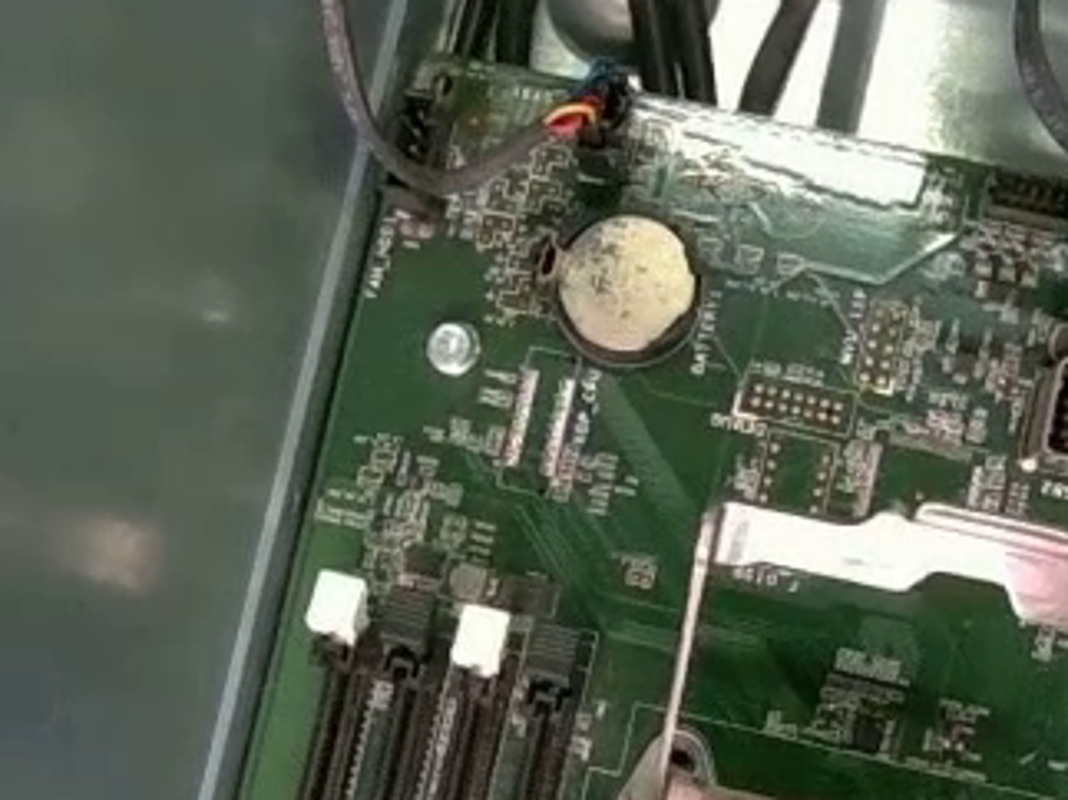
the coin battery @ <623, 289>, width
About 2.1 cm

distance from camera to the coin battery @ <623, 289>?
About 19.0 cm

